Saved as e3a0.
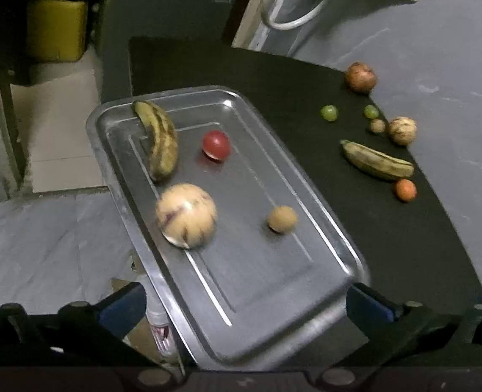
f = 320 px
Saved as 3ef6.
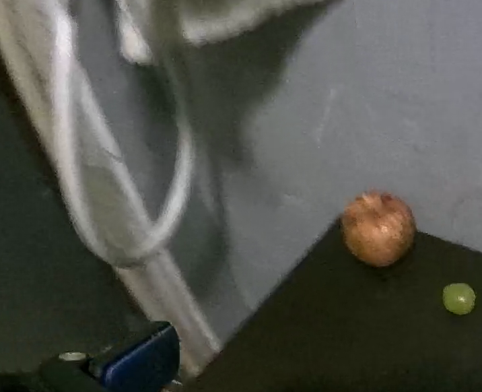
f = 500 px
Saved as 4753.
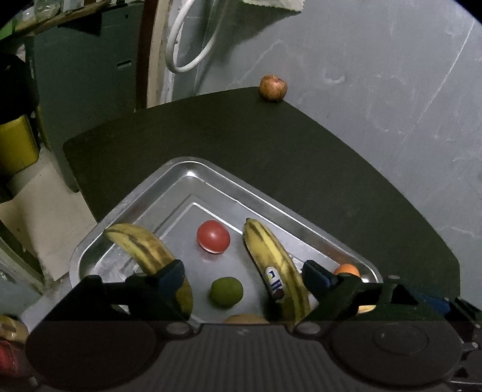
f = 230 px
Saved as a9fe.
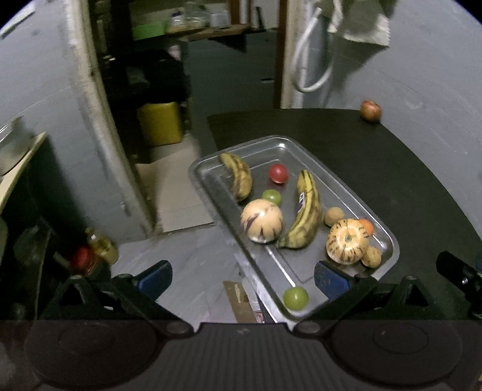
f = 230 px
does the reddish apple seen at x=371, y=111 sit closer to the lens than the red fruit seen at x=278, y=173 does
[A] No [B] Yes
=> A
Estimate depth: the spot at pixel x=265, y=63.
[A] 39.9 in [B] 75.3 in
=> A
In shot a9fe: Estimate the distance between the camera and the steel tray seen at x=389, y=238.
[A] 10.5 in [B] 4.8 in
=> A
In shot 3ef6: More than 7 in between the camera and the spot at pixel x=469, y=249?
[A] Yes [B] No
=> A
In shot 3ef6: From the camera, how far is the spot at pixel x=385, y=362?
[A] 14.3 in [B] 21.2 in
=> A
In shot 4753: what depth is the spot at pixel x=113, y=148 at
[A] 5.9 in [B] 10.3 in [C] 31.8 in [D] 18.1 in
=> B
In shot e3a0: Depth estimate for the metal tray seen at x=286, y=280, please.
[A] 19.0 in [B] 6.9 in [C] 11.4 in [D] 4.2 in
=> C
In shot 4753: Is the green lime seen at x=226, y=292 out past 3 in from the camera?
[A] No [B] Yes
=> B
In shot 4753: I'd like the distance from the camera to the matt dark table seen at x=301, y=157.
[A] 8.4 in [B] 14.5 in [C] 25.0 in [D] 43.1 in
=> B
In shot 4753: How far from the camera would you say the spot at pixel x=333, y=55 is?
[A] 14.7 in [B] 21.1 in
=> A
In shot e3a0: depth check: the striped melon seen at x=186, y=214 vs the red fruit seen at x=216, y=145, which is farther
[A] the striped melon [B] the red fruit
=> B
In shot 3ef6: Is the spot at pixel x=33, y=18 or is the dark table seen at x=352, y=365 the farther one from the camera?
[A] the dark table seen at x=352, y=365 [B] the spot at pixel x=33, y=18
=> B
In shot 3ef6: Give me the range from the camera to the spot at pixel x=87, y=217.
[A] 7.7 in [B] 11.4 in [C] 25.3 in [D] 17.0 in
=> D
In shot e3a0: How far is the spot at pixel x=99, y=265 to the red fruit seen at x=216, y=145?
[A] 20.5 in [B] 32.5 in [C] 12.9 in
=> B
